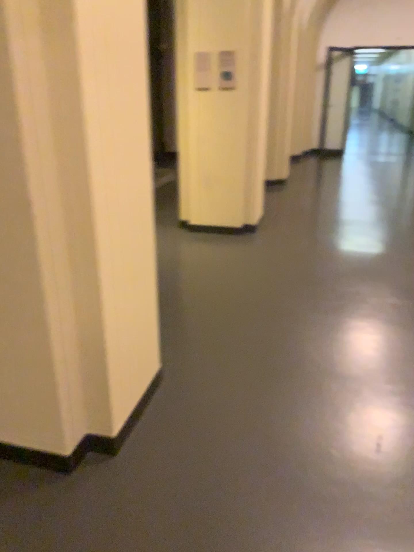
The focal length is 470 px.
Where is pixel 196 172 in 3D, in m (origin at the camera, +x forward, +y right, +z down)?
(4.61, -0.10, -0.96)

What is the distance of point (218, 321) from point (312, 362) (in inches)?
27.8

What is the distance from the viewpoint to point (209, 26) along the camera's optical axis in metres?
4.20

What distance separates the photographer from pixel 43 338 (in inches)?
64.7

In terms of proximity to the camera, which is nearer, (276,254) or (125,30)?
(125,30)

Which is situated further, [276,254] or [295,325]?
[276,254]

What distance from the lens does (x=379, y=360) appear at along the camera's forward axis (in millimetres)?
2578

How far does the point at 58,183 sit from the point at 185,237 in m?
3.20

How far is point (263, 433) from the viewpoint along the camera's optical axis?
2.03m

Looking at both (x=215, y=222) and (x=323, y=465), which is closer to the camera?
(x=323, y=465)

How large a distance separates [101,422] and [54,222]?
85 cm

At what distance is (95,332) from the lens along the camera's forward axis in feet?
5.62

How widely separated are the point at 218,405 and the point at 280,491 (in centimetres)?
55

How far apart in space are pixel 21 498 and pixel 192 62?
12.5ft

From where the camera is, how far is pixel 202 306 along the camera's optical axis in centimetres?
322

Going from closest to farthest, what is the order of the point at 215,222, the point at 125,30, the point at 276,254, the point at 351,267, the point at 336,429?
the point at 125,30 < the point at 336,429 < the point at 351,267 < the point at 276,254 < the point at 215,222

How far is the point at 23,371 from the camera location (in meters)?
1.72

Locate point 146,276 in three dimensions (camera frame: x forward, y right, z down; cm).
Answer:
(208, -27, 3)

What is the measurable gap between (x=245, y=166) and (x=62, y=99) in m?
3.26

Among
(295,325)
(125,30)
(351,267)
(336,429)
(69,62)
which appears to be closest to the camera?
(69,62)

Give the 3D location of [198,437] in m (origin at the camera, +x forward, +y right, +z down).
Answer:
(2.00, -0.03, 0.72)

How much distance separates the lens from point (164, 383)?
7.75ft

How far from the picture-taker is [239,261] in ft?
13.3
